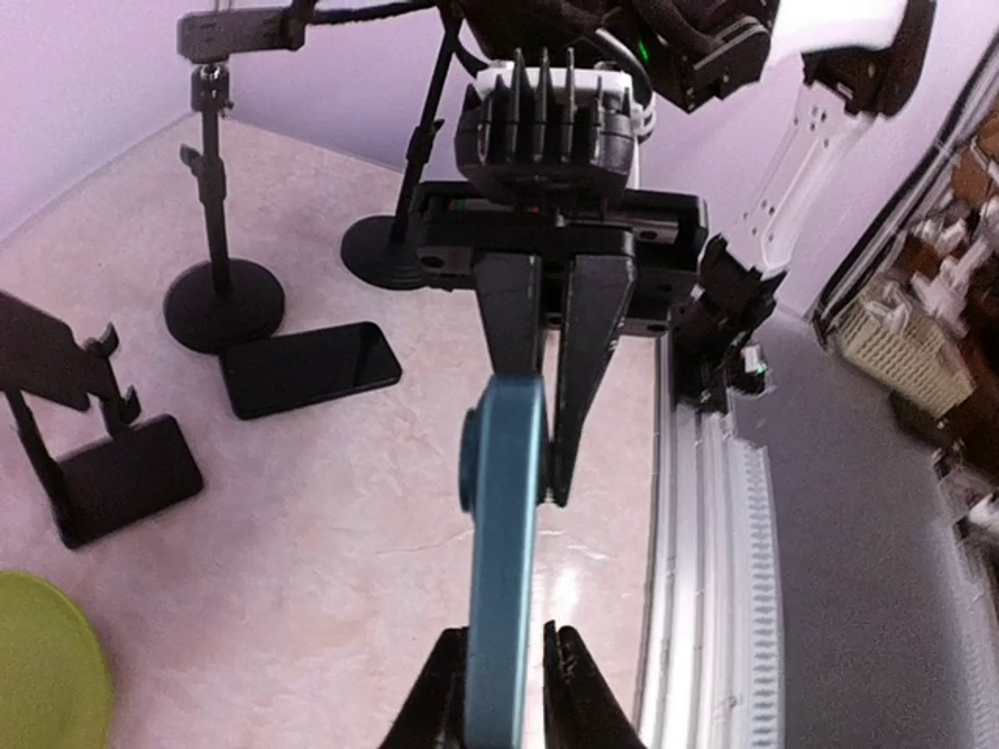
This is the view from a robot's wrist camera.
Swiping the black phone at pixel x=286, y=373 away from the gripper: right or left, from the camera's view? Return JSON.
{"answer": "left"}
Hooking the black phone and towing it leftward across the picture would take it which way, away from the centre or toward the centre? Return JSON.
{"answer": "away from the centre"}
